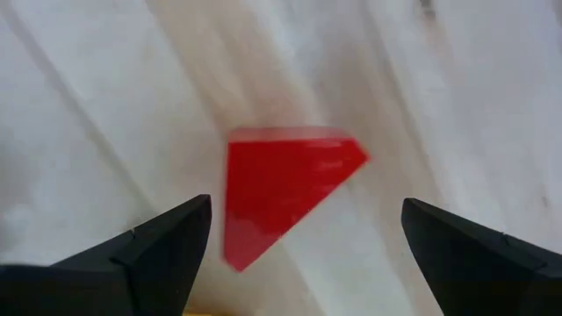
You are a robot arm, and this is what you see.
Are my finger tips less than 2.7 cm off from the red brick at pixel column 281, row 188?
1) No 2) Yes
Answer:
2
